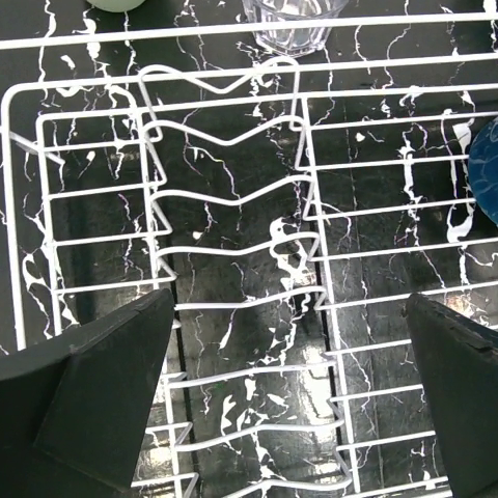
Which sideways direction should the gripper take to stay clear of the dish rack near [136, 108]?
Answer:
right
Would going 0.09 metres forward take the gripper's fingertips beyond the dish rack near [136, 108]?
Answer:
no
